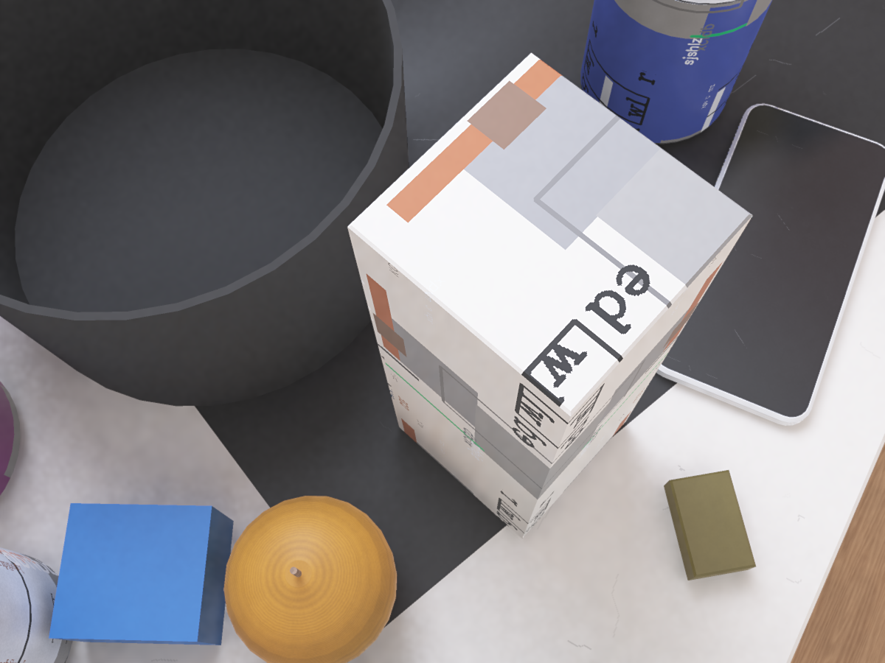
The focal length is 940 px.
Give the depth of the phone at x=782, y=264 relative to the camera.
About 17.0 inches from the camera.
distance the block at x=142, y=574 and the phone at x=782, y=264
Roughly 12.1 inches.
How far is the block at x=142, y=574 from me, looking through this camera?
Estimated at 14.3 inches.
What is the direct line distance between the point at x=12, y=300 and the point at x=103, y=46?
Best guess: 7.6 inches.
Give me the depth of the box at x=534, y=284.
I'd say 8.9 inches.
Judging from the image, how far is the point at x=875, y=495 from the box at x=534, y=284?
I get 41.3 inches.
Is the distance from the camera to the point at x=103, y=46 greater than the distance to the point at x=875, y=495?
no
